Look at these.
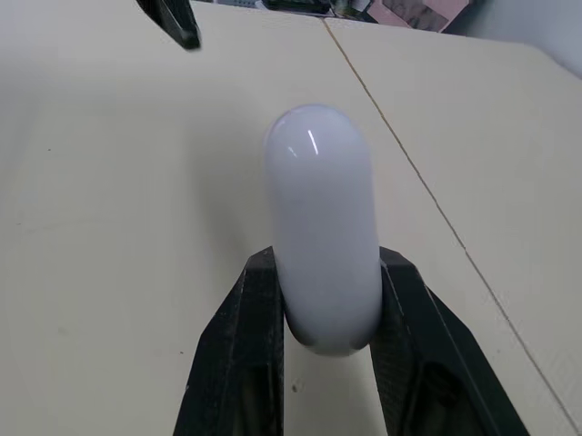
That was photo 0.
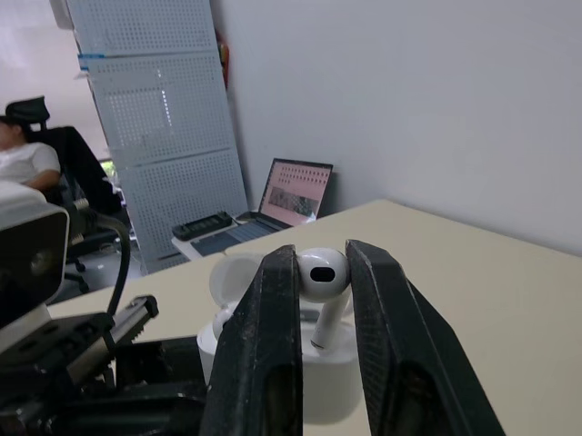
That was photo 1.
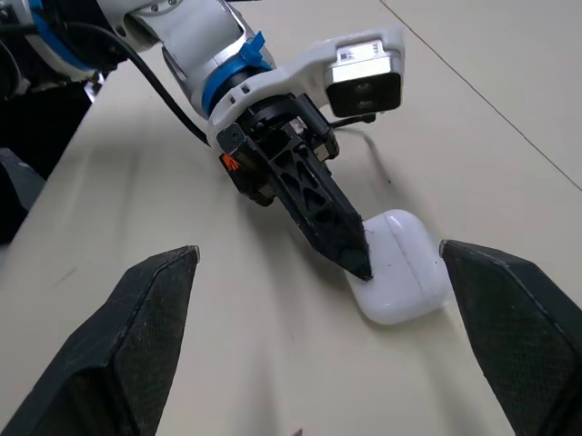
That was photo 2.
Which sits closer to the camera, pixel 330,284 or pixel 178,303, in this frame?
pixel 178,303
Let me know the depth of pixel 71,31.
approximately 21.6cm
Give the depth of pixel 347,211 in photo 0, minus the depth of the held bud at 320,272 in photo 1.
-2.6cm
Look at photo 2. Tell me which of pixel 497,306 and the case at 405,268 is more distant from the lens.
the case at 405,268
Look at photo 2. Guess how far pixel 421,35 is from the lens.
approximately 45.8cm
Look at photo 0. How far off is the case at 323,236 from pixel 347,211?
approximately 0.6cm
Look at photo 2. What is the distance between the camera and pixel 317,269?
approximately 21.2cm
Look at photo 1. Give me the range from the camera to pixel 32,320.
approximately 14.0cm
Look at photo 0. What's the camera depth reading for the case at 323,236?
approximately 6.6cm
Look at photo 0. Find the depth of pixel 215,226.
approximately 21.1cm
